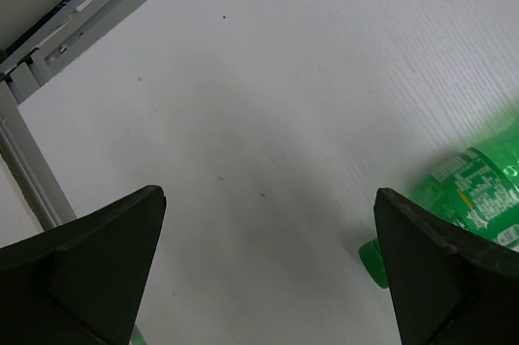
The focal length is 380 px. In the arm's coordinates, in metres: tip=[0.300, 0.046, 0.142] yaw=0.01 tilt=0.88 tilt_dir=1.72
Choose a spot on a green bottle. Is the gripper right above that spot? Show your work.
Green bottle: at (502, 190)
Going straight down, the gripper lands at: (306, 172)
Offset right in the picture ≈ 0.113 m
Offset up in the picture ≈ -0.004 m
Picture right, in the arm's axes = (cos(yaw), sin(yaw)) = (cos(0.01), sin(0.01)) = (1.000, 0.010)
Picture up, in the arm's axes = (-sin(yaw), cos(yaw)) = (-0.010, 1.000)
Move = offset right * picture right + offset up * picture up = 0.113 * (1.000, 0.010) + (-0.004) * (-0.010, 1.000) = (0.113, -0.003) m
Target = tip + move = (0.300, 0.046) + (0.113, -0.003) = (0.413, 0.043) m
Length of the move = sqrt(0.113^2 + (-0.003)^2) = 0.113 m
Lined up (within 0.02 m)? 0.113 >= 0.02, so no
